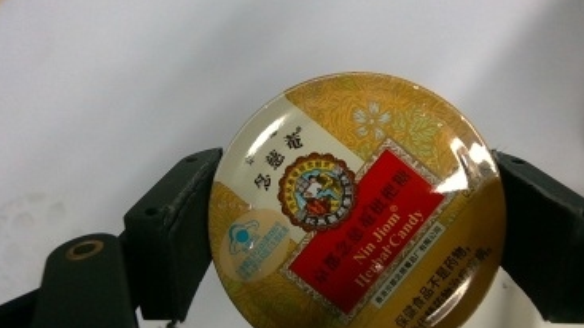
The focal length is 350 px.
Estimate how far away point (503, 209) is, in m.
0.070
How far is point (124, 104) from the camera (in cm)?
19.6
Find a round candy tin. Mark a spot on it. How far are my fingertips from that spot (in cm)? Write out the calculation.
Where the fingertips would meet: pixel (349, 166), depth ≈ 11.2 cm
Round candy tin: pixel (357, 212), depth ≈ 6.9 cm
Forward = object depth − fingertip depth = 6.9 − 11.2 = -4.3 cm
Right of the fingertips ≈ -0.3 cm
Down from the fingertips ≈ 0.7 cm
Straight-line distance = √(forward² + right² + down²) = √((-4.3)² + (-0.3)² + 0.7²) = 4.4 cm
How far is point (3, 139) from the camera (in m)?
0.195
